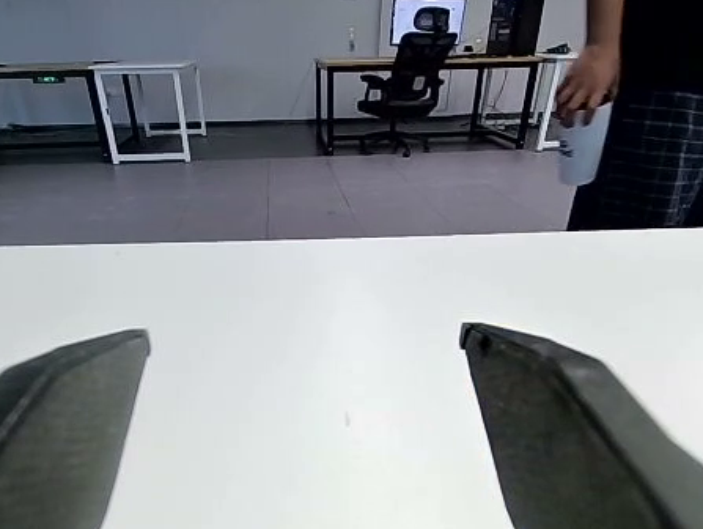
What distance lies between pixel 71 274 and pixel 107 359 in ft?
1.15

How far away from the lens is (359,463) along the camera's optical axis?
22.0 cm

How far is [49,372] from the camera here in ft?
0.22

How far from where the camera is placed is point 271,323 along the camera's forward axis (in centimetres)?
32.0

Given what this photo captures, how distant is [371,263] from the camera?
0.41 meters

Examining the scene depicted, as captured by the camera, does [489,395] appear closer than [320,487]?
Yes

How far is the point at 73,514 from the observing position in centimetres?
6.7

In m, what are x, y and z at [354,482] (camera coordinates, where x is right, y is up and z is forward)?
(0.001, -0.098, 0.210)

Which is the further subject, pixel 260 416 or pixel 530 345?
pixel 260 416

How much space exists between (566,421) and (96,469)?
7.3 cm

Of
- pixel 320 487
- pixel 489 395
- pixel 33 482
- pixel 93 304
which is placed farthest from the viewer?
pixel 93 304

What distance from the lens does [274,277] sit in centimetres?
37.6

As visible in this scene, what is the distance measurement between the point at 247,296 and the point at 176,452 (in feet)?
0.48

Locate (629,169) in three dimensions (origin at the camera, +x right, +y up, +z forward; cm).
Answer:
(47.4, 16.2, 85.8)

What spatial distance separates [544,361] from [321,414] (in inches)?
7.50

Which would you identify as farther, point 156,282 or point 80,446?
point 156,282

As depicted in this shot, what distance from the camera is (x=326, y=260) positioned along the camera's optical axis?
1.332ft

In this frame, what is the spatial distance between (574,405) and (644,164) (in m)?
0.93

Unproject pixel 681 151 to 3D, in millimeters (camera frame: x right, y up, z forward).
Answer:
(544, 185, 834)

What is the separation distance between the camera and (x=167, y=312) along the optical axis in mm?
329

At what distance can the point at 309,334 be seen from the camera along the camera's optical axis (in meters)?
0.31

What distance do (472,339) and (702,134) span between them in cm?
94.6

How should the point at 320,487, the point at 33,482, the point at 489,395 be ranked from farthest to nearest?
the point at 320,487 > the point at 489,395 > the point at 33,482
